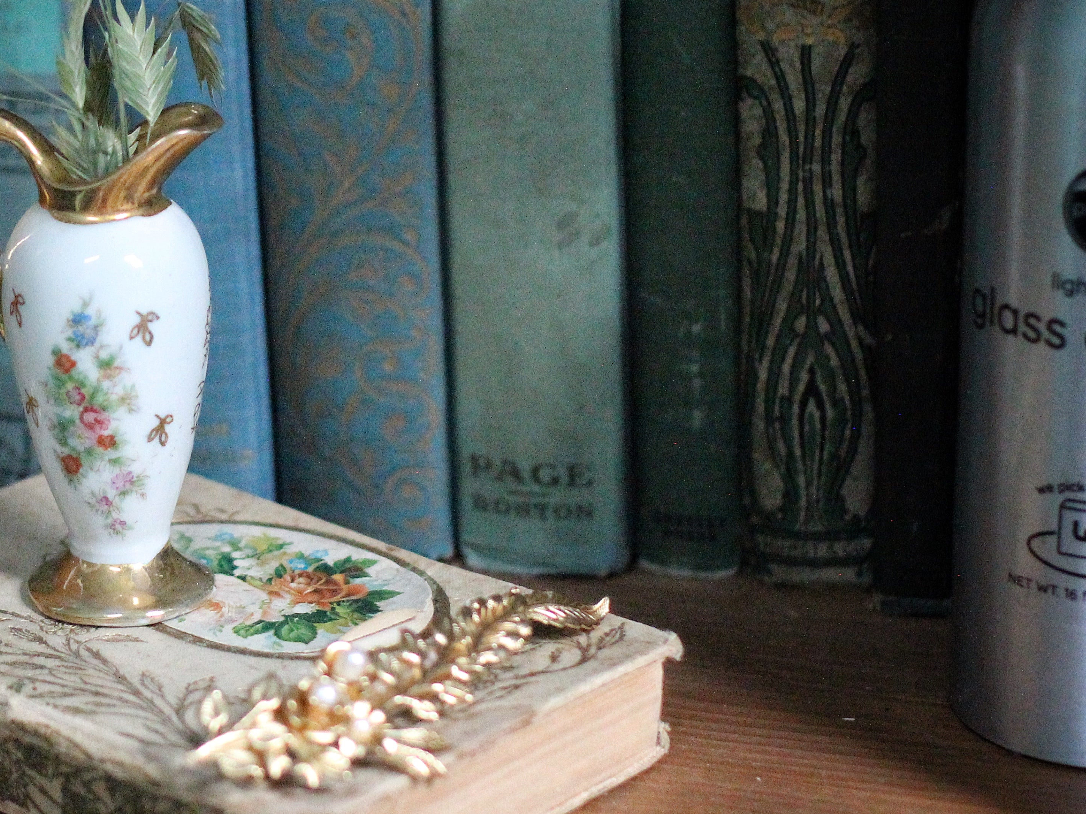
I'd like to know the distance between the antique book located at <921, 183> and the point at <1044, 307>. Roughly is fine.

About 0.07 meters.

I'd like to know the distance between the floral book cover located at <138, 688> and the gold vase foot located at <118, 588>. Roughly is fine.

About 0.04 meters.

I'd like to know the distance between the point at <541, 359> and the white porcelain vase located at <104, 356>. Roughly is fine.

About 0.13 meters.

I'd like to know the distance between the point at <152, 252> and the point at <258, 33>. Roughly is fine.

About 0.10 meters.

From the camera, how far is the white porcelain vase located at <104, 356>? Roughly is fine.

About 0.64 meters.

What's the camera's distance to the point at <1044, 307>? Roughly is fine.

About 0.61 meters.

